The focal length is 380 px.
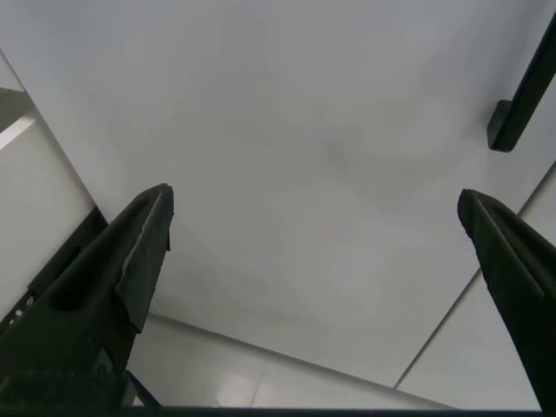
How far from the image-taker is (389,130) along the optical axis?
238mm

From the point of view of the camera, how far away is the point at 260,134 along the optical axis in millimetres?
282

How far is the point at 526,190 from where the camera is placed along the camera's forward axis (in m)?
0.232

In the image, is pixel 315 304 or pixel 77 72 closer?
pixel 77 72

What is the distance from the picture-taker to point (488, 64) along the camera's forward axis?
0.189m

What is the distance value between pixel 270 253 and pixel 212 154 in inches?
4.88

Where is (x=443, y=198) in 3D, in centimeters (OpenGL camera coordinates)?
(11.5, 0.7, -25.9)

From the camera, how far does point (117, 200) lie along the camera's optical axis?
42.8 cm

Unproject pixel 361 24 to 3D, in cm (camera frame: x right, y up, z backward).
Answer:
(4.5, 9.8, -20.0)

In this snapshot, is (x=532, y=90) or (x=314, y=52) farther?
(x=314, y=52)

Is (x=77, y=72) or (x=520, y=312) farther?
(x=77, y=72)

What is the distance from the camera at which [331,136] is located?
0.259 meters

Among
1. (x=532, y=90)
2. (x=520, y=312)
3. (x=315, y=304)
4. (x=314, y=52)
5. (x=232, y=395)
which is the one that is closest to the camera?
(x=520, y=312)

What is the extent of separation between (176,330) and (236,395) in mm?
148

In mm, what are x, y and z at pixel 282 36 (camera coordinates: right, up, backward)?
(2, 101, -220)

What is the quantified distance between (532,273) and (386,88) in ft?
0.517

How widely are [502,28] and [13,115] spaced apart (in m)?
0.408

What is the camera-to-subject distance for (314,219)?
1.070 feet

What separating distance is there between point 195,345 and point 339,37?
22.77 inches

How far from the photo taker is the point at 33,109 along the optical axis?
0.351 m

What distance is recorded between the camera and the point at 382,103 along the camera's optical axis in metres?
0.227

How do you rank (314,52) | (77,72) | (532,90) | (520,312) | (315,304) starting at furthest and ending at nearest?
(315,304) → (77,72) → (314,52) → (532,90) → (520,312)

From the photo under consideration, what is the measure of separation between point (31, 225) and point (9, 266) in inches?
1.74
